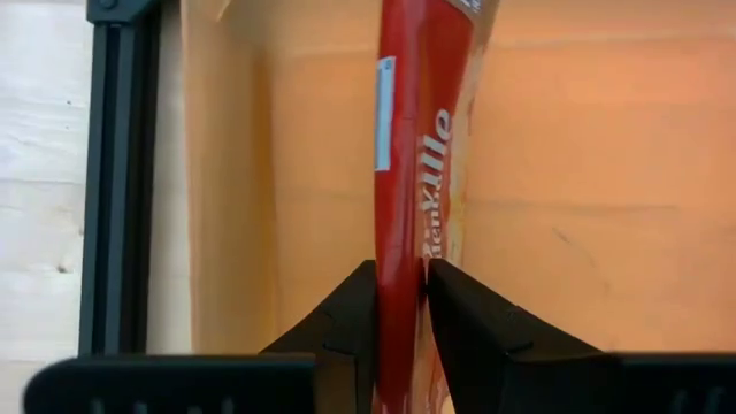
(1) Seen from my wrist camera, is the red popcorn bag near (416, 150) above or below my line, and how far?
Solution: up: 3.9 centimetres
